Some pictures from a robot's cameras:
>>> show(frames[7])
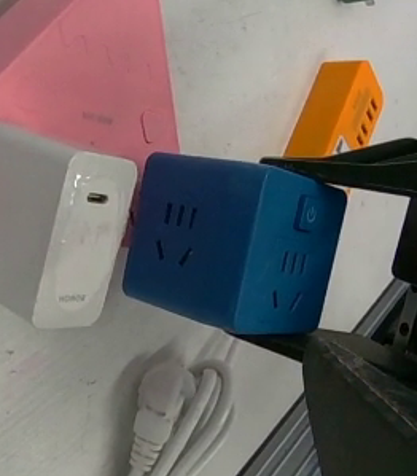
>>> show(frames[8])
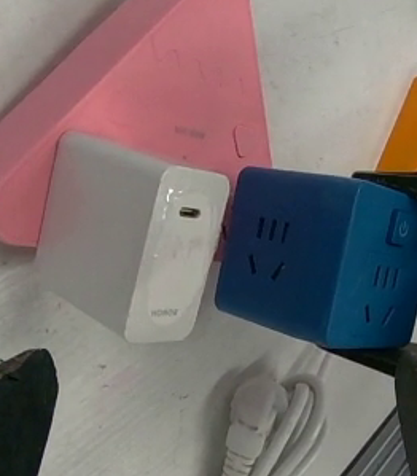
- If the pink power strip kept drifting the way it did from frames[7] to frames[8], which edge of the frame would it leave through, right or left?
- Right
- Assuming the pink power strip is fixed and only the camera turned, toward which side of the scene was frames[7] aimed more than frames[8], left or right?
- Right
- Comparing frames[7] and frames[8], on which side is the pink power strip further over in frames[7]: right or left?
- Left
